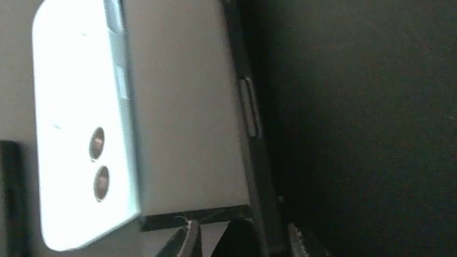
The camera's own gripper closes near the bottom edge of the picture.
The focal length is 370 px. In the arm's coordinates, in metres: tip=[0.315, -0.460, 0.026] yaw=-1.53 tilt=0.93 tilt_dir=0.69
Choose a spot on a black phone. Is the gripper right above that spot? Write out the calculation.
Black phone: pixel (189, 81)
Spot straight below the gripper: (243, 246)
Offset right in the image ≈ -0.017 m
Offset up in the image ≈ 0.049 m
Image right, in the arm's axes = (cos(yaw), sin(yaw)) = (cos(-1.53), sin(-1.53)) = (0.041, -0.999)
Image up, in the arm's axes = (-sin(yaw), cos(yaw)) = (0.999, 0.041)
Move = offset right × image right + offset up × image up = -0.017 × (0.041, -0.999) + 0.049 × (0.999, 0.041) = (0.048, 0.019) m
Target = tip + move = (0.315, -0.460) + (0.048, 0.019) = (0.363, -0.441) m
Distance to move = √(0.048² + 0.019²) = 0.052 m
Lined up (within 0.02 m)? 0.052 ≥ 0.02, so no
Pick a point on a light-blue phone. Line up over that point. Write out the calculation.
Light-blue phone: pixel (82, 99)
Spot straight below the gripper: (243, 246)
Offset right in the image ≈ -0.102 m
Offset up in the image ≈ 0.061 m
Image right, in the arm's axes = (cos(yaw), sin(yaw)) = (cos(-1.53), sin(-1.53)) = (0.041, -0.999)
Image up, in the arm's axes = (-sin(yaw), cos(yaw)) = (0.999, 0.041)
Move = offset right × image right + offset up × image up = -0.102 × (0.041, -0.999) + 0.061 × (0.999, 0.041) = (0.057, 0.104) m
Target = tip + move = (0.315, -0.460) + (0.057, 0.104) = (0.372, -0.356) m
Distance to move = √(0.057² + 0.104²) = 0.119 m
Lined up before the move (within 0.02 m)? 0.119 ≥ 0.02, so no
